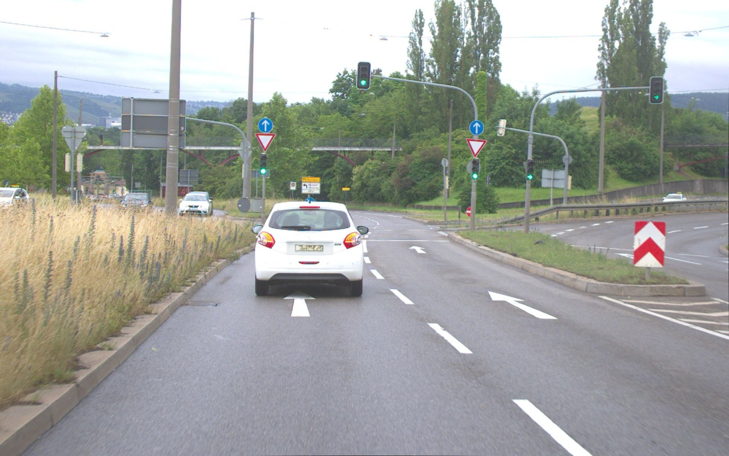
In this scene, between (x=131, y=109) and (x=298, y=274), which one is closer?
(x=298, y=274)

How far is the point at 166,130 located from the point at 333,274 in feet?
75.3

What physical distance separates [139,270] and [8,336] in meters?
7.01

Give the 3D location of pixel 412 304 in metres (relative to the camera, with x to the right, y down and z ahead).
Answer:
(0.70, 1.13, 18.30)

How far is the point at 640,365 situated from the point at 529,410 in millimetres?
3036

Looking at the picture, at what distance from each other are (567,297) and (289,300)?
4508 mm

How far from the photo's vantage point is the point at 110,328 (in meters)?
12.2

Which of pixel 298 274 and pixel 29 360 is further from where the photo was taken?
pixel 298 274

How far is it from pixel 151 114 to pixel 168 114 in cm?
53

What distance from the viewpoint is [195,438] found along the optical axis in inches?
324

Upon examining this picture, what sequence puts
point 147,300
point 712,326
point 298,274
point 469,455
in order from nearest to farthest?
point 469,455, point 147,300, point 712,326, point 298,274

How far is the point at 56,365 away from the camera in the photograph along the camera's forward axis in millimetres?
9502

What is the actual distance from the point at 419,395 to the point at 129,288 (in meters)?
5.35

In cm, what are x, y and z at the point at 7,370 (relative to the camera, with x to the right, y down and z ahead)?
(-241, 99, 882)

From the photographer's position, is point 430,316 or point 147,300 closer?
point 147,300

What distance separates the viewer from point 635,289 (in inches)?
825

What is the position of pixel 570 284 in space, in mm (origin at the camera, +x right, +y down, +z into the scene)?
(3704, 1081, 23088)

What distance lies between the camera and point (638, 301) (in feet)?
63.8

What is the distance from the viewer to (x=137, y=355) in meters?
12.2

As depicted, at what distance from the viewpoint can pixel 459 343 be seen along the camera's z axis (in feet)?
45.1

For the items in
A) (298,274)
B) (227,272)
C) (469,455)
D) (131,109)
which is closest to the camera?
(469,455)

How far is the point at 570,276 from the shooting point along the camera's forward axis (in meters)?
24.3

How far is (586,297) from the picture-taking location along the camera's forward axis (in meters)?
20.5
